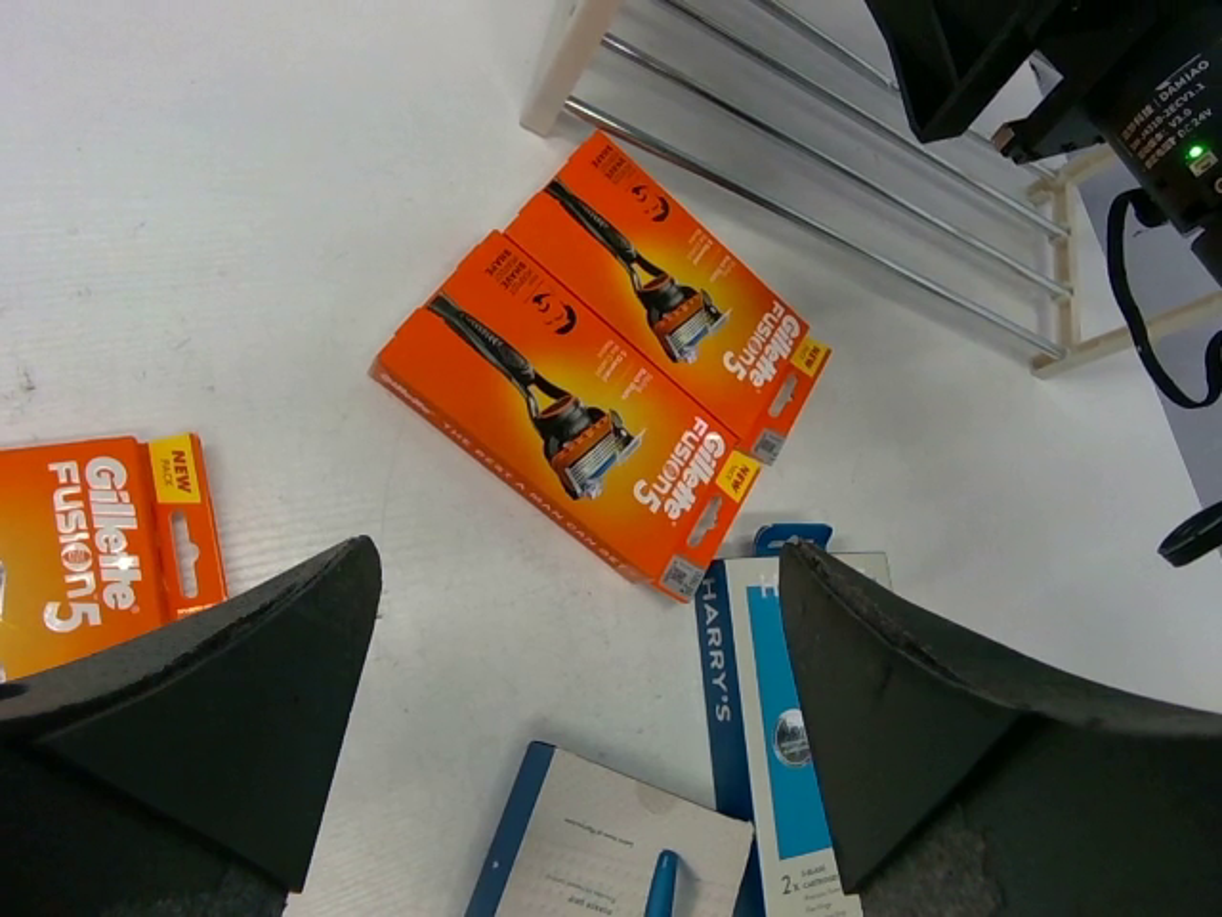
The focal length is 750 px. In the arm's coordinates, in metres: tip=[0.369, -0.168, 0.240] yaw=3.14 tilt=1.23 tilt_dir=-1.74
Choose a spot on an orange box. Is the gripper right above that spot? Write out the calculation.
Orange box: pixel (516, 371)
Going straight down, the gripper lands at: (390, 638)
Error right in the image ≈ 0.044 m
Error up in the image ≈ 0.129 m
Image right, in the arm's axes = (cos(yaw), sin(yaw)) = (cos(3.14), sin(3.14)) = (-1.000, 0.002)
Image up, in the arm's axes = (-sin(yaw), cos(yaw)) = (-0.002, -1.000)
Move = error right × image right + error up × image up = 0.044 × (-1.000, 0.002) + 0.129 × (-0.002, -1.000) = (-0.044, -0.129) m
New position = tip + move = (0.369, -0.168) + (-0.044, -0.129) = (0.325, -0.297) m
Distance to move = √((-0.044)² + (-0.129)²) = 0.136 m
Lined up (within 0.02 m)? 0.136 ≥ 0.02, so no
